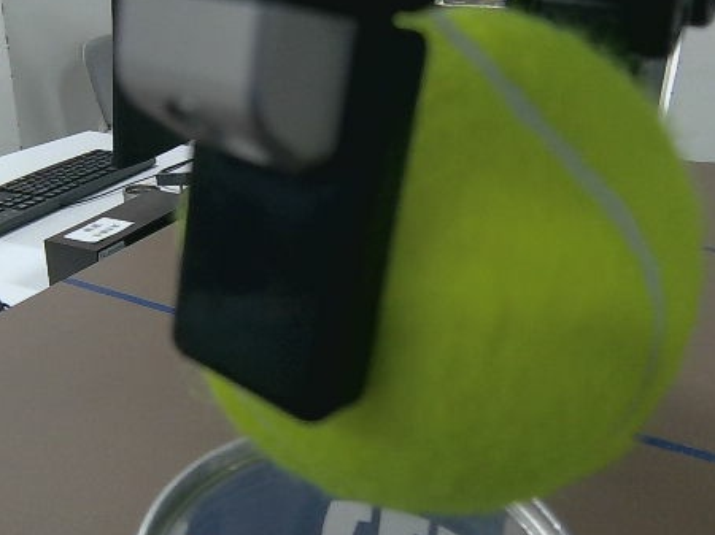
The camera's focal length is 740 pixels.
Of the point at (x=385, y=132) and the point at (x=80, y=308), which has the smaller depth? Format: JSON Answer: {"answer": "point at (x=385, y=132)"}
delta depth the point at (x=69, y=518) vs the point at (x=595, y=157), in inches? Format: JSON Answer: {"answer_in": 12.5}
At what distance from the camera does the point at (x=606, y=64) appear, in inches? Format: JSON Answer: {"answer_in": 4.2}
